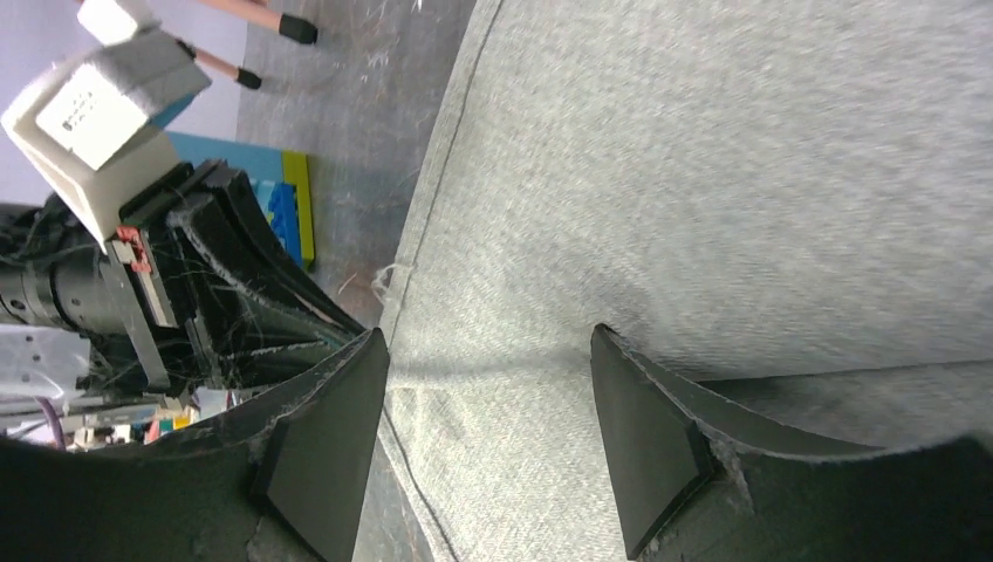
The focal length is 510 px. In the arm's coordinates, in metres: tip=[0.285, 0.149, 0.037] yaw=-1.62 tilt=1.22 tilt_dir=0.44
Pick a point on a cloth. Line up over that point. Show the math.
Cloth: pixel (705, 184)
Spot straight below the gripper: (564, 338)
Offset right in the image ≈ 0.052 m
Offset up in the image ≈ 0.041 m
Image right, in the arm's axes = (cos(yaw), sin(yaw)) = (cos(-1.62), sin(-1.62)) = (-0.049, -0.999)
Image up, in the arm's axes = (-sin(yaw), cos(yaw)) = (0.999, -0.049)
Move = offset right × image right + offset up × image up = 0.052 × (-0.049, -0.999) + 0.041 × (0.999, -0.049) = (0.038, -0.054) m
Target = tip + move = (0.285, 0.149) + (0.038, -0.054) = (0.323, 0.095) m
Distance to move = √(0.038² + (-0.054)²) = 0.066 m
Lined up to begin with (within 0.02 m)? 0.066 ≥ 0.02, so no
